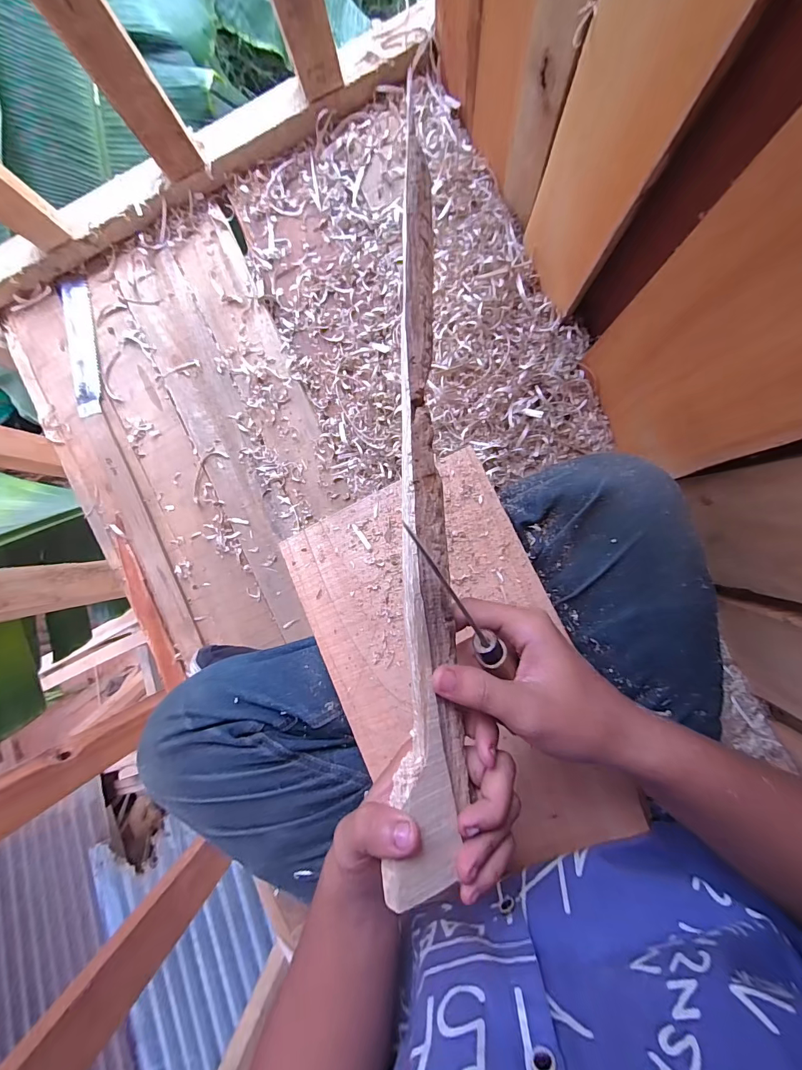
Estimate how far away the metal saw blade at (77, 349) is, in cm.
58.2
